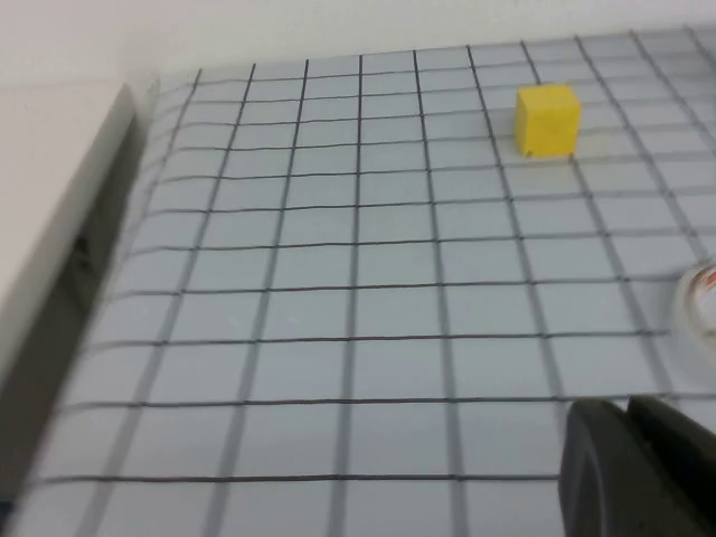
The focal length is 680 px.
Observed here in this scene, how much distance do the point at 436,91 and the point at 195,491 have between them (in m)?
0.387

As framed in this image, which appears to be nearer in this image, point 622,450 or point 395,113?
point 622,450

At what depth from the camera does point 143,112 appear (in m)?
0.646

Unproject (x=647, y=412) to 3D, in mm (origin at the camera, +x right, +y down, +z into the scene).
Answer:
(45, 21, 107)

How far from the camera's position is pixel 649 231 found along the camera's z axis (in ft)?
1.301

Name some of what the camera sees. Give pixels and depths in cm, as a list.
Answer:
- yellow cube (547,119): 44.9 cm

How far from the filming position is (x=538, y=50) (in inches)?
23.74

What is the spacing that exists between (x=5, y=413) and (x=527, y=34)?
1.733 feet

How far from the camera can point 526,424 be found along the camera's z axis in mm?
297

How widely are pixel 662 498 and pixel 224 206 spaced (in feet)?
1.272

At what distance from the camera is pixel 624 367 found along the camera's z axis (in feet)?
1.046

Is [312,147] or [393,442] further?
[312,147]

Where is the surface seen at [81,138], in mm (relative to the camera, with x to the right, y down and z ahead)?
(-220, -108, 541)

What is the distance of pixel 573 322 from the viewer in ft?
1.123

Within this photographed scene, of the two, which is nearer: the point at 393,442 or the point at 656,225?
the point at 393,442

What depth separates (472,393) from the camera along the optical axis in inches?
12.25

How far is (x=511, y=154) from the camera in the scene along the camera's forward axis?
47.1cm

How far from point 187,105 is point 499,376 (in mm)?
371
